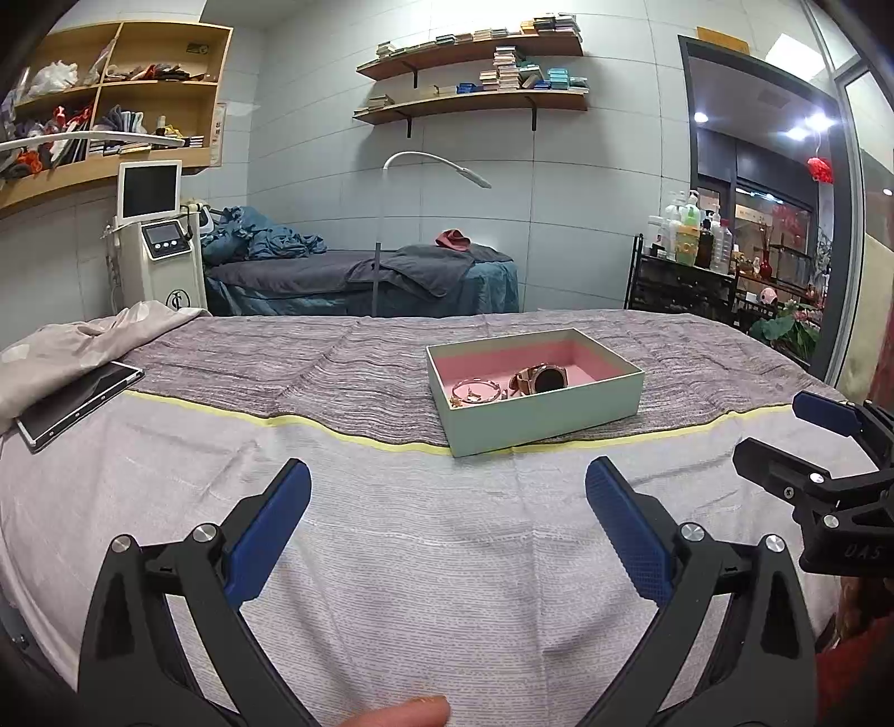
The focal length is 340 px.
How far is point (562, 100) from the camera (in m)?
1.092
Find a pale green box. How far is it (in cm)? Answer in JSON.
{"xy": [498, 425], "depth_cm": 28.1}
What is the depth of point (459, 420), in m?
0.272
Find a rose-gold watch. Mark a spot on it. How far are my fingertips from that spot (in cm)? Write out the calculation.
Where the fingertips would meet: at (445, 450), depth ~ 13.1 cm
Rose-gold watch: at (545, 377), depth ~ 35.2 cm
Forward = object depth - fingertip depth = 35.2 - 13.1 = 22.1 cm
Right of the fingertips ~ 10.4 cm
Down from the fingertips ~ -1.8 cm
Distance = sqrt(forward**2 + right**2 + down**2) = sqrt(22.1**2 + 10.4**2 + (-1.8)**2) = 24.5 cm
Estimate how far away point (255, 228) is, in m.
1.658
